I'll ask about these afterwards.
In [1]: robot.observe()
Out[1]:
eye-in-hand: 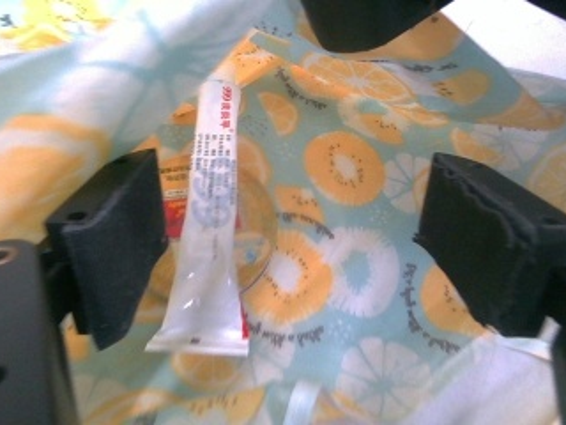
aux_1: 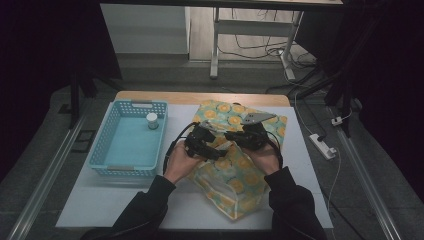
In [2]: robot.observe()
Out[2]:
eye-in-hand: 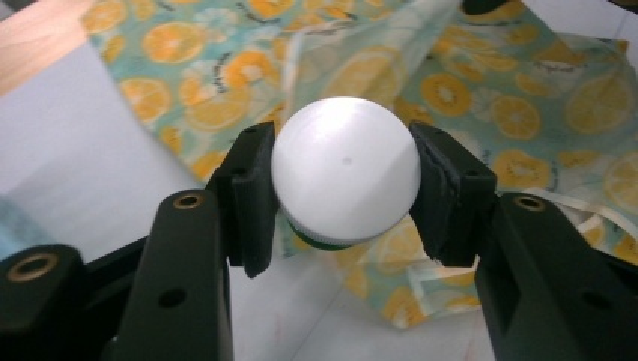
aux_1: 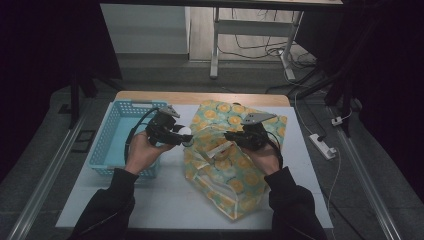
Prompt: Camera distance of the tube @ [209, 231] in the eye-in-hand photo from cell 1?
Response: 14.8 cm

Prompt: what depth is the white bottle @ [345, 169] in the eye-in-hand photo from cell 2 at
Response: 8.8 cm

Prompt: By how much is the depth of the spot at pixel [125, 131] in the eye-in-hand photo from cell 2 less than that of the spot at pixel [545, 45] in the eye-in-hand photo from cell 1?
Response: 6.2 cm

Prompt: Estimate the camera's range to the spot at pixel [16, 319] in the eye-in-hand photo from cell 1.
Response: 5.5 cm

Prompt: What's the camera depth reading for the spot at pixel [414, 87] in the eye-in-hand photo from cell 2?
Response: 30.1 cm

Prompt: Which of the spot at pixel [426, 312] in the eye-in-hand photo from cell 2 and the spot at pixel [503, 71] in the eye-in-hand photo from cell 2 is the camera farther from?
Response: the spot at pixel [503, 71] in the eye-in-hand photo from cell 2

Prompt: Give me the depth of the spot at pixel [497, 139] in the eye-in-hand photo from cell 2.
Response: 28.5 cm

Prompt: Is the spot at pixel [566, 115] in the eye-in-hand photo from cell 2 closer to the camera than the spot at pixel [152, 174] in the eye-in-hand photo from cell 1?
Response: no

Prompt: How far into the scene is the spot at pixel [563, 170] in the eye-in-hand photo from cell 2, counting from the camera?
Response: 27.2 cm

